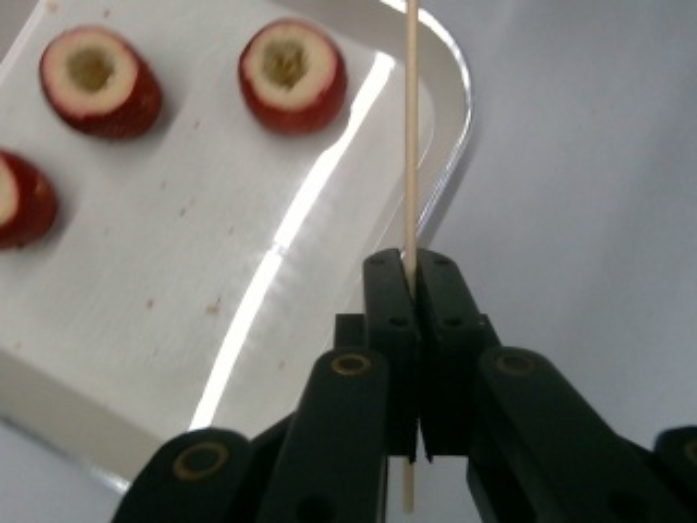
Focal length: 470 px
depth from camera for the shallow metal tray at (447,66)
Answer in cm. 13 cm
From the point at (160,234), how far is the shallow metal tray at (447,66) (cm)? 10 cm
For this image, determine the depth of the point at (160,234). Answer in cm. 14 cm
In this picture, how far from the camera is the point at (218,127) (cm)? 15 cm
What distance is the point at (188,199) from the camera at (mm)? 145 mm
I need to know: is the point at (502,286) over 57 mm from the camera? Yes
